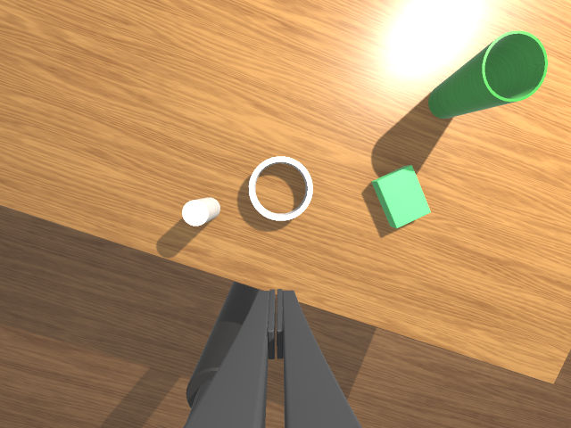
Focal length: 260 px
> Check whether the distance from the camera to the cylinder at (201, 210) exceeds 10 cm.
yep
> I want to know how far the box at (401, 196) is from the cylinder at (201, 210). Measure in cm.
27.8 cm
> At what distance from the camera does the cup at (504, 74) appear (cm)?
31.2 cm
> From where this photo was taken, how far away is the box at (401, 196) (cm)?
37.2 cm
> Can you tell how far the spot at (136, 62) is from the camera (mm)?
361 mm
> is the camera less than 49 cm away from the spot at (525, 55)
yep
